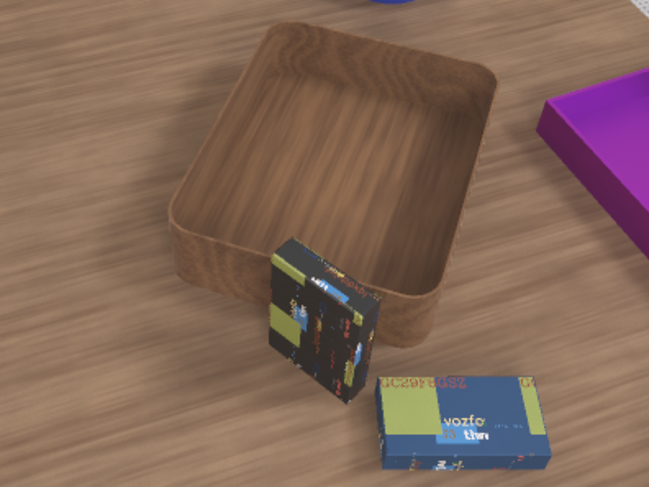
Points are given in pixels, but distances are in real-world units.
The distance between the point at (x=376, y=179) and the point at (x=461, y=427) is 16.4 centimeters.
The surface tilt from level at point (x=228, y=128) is 90 degrees.
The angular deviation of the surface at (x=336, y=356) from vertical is 0 degrees.
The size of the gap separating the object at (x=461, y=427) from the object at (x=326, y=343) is 0.5 centimeters.
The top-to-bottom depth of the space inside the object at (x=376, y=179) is 4.2 centimeters.
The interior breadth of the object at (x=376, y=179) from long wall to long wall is 13.8 centimeters.
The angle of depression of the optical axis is 52 degrees.
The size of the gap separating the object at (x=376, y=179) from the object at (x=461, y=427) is 2.5 centimeters.
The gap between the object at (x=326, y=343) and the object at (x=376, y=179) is 0.8 centimeters.
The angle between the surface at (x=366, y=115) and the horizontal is 0 degrees.
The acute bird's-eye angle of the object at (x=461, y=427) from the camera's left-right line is 3 degrees.
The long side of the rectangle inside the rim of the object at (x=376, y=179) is 17.2 centimeters.
